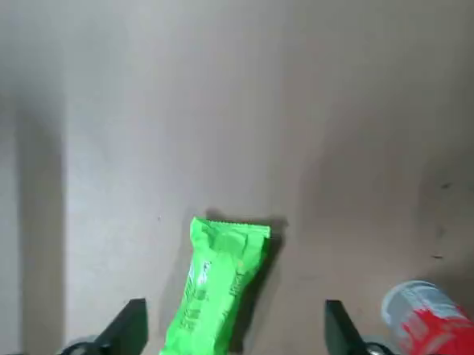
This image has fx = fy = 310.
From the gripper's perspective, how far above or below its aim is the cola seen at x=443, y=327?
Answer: For the arm to point straight at the cola seen at x=443, y=327, its up/down shift in the gripper's own frame is 3.1 cm down.
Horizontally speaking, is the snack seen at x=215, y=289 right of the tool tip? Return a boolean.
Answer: False
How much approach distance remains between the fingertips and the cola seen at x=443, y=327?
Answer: Depth-wise, along the approach, the cola seen at x=443, y=327 lies in front of the fingers by 3.2 cm.
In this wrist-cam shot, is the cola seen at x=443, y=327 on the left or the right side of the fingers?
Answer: The cola seen at x=443, y=327 lies to the gripper's right.
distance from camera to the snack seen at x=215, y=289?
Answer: Relative to the camera, the snack seen at x=215, y=289 sits at a depth of 22.0 cm.
